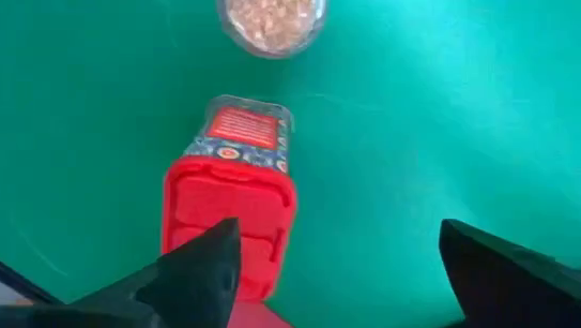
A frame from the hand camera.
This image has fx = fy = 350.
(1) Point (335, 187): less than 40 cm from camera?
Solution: yep
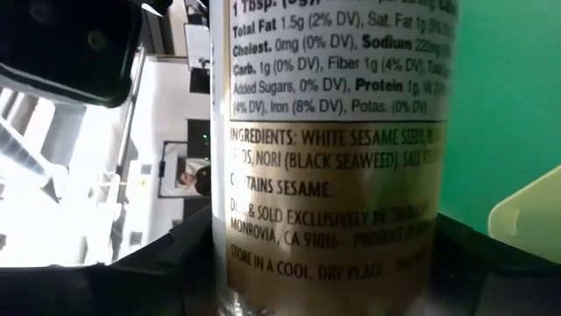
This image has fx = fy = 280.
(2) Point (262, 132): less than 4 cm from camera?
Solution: nope
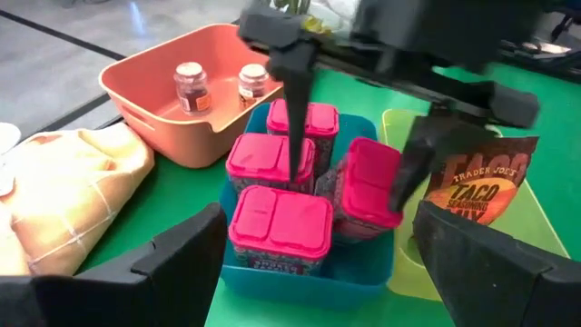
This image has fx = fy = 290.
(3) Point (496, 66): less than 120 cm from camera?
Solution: yep
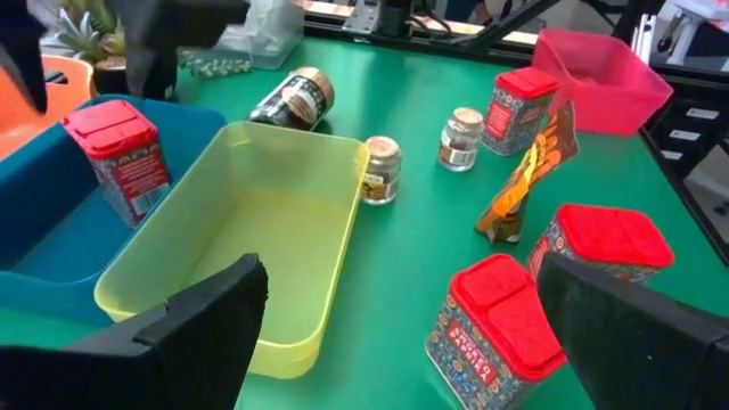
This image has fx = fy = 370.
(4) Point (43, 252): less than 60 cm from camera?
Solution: yep
